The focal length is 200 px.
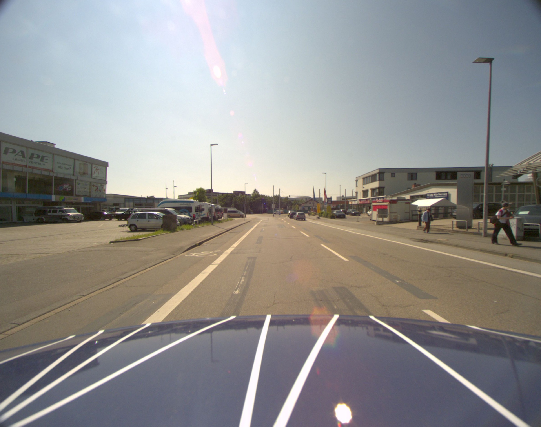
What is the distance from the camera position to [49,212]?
26.7 meters

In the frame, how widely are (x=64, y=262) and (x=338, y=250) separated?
9.89 meters

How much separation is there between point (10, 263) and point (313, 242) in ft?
39.0

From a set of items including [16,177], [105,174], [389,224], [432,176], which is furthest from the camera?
[432,176]

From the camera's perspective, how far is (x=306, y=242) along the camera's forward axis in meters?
10.7

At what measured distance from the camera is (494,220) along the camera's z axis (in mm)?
8487

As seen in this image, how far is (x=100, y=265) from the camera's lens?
6.33m

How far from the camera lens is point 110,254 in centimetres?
788

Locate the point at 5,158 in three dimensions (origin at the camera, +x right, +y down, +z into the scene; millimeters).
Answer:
(-31385, -6472, 23565)

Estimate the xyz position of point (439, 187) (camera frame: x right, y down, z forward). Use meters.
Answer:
(24.58, -3.76, 29.21)

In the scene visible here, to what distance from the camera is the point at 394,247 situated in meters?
9.01

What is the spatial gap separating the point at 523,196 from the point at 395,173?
23933mm

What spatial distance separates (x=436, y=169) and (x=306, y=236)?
49.9m

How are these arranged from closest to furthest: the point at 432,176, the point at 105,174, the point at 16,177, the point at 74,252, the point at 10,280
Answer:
the point at 10,280
the point at 74,252
the point at 16,177
the point at 105,174
the point at 432,176

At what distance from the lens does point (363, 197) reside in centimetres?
5549

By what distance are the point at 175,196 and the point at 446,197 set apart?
181 ft

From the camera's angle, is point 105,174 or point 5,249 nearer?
point 5,249

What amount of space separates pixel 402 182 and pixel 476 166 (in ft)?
53.2

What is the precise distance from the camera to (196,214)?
2197 cm

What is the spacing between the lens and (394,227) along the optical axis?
747 inches

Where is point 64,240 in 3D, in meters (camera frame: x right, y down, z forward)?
(-13.61, 1.76, 13.12)

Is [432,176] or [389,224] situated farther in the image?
[432,176]

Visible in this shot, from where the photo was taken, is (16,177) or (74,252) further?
(16,177)
